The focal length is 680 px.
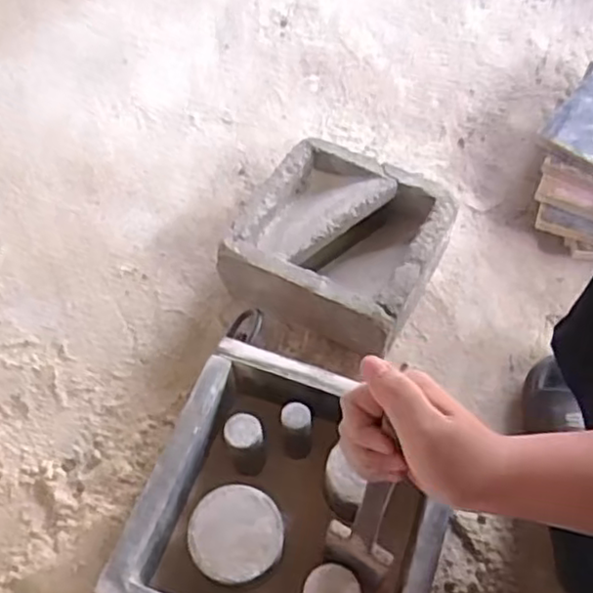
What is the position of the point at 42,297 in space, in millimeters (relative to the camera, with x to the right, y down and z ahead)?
(-285, 3, 791)

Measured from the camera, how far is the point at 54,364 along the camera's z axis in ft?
2.47

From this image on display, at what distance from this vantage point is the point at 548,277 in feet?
2.68

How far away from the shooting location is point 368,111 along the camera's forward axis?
94.0 cm

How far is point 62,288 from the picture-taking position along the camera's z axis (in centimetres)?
79.6

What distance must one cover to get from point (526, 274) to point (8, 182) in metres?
0.64

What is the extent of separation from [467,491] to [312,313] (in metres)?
0.38

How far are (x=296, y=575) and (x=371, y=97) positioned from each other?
2.096 ft

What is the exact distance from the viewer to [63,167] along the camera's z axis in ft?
2.85

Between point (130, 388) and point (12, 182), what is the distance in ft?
1.03

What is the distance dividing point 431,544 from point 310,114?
598 mm

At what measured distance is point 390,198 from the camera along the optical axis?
2.511 ft

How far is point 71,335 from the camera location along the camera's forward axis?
0.77 metres

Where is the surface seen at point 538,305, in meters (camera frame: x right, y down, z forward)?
(0.289, 0.012, 0.797)

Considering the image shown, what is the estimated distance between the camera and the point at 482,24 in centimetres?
105.0

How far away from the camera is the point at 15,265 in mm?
812

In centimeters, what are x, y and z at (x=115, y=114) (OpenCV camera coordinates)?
(-23.1, -23.3, 90.3)

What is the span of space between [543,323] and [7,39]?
80.0cm
